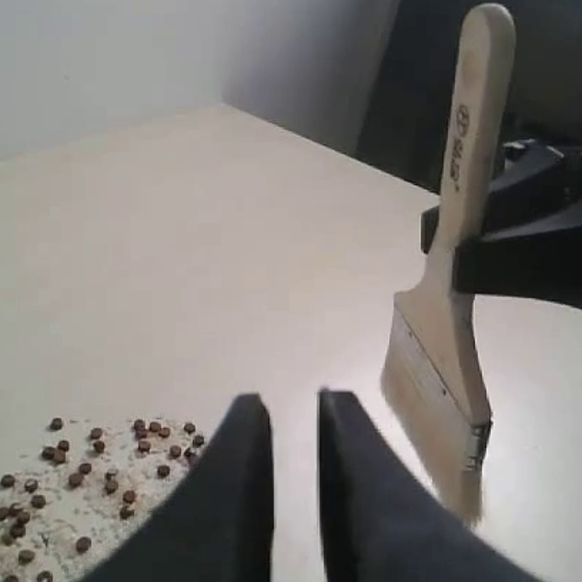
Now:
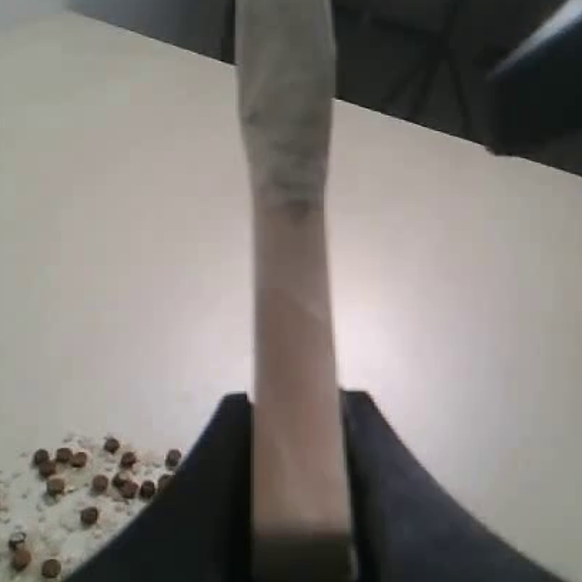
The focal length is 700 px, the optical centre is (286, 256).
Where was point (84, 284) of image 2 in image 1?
[196, 314]
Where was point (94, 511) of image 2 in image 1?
[167, 468]
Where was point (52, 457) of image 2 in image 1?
[146, 426]
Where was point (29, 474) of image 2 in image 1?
[128, 434]
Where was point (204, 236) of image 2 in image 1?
[298, 294]
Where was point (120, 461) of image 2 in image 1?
[193, 440]
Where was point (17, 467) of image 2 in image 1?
[122, 427]
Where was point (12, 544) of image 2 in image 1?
[107, 475]
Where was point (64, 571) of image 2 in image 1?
[138, 501]
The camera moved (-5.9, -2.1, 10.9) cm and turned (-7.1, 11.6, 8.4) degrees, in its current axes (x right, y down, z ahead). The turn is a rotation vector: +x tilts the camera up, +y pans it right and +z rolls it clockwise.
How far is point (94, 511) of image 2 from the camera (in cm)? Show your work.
Same point in image 1: (167, 468)
Lens distortion: small
Corrected for the turn = (167, 468) rotated by (7.1, -11.6, -8.4) degrees = (48, 410)
Parallax in y = 410 - 511 = -101 px
Pixels from centre = 410 - 256 = 154 px
Depth = (focal length * move down - pixels from centre * move ahead) / parallax = (700 * (-2.1) - 154 * 10.9) / (-101) = (-1470 - 1678.6) / (-101) = -3148.6 / (-101) = 31.2 cm
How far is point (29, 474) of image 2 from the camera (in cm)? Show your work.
Same point in image 1: (128, 434)
Lens distortion: small
Corrected for the turn = (128, 434) rotated by (7.1, -11.6, -8.4) degrees = (0, 385)
Parallax in y = 385 - 474 = -89 px
Pixels from centre = 385 - 256 = 129 px
Depth = (focal length * move down - pixels from centre * move ahead) / parallax = (700 * (-2.1) - 129 * 10.9) / (-89) = (-1470 - 1406.1) / (-89) = -2876.1 / (-89) = 32.3 cm
